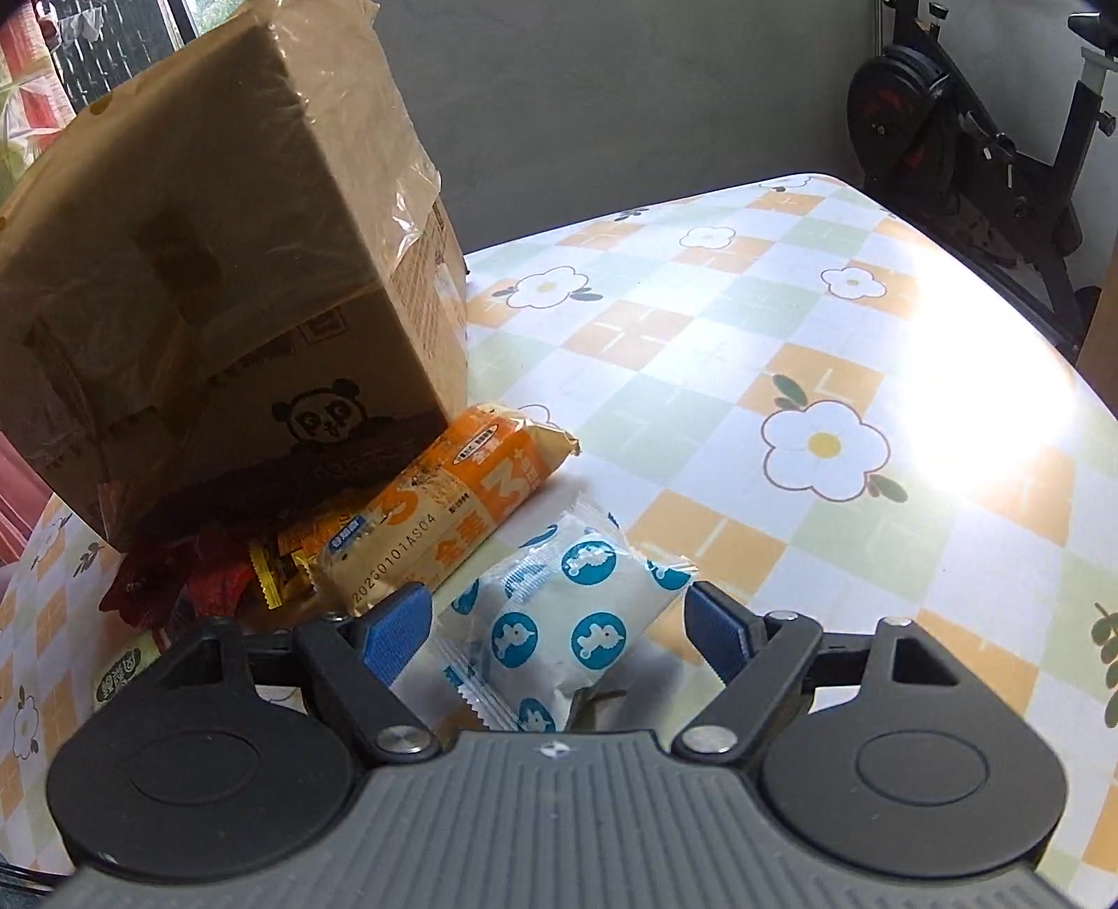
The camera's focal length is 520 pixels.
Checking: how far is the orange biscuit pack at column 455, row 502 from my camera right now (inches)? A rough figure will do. 8 inches
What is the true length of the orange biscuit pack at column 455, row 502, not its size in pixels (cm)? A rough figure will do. 10 centimetres
